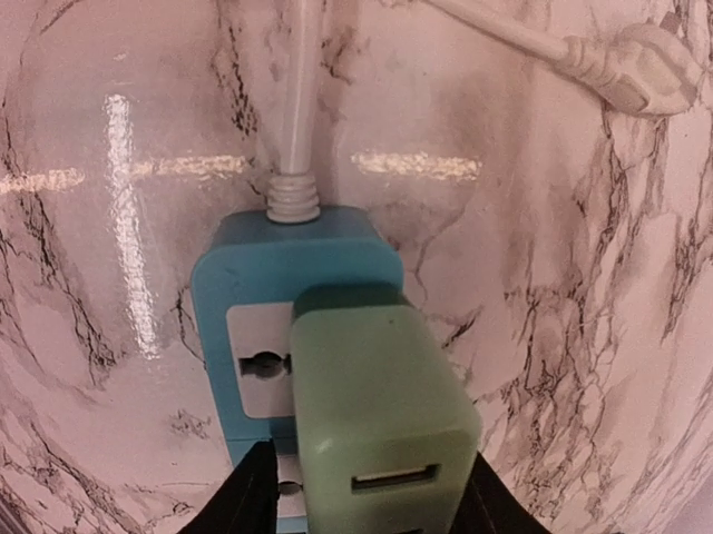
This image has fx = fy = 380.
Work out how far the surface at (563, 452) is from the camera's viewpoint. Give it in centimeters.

Depth: 17.4 centimetres.

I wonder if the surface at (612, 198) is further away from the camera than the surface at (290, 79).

yes

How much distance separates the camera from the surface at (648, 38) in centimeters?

Around 8.0 centimetres.

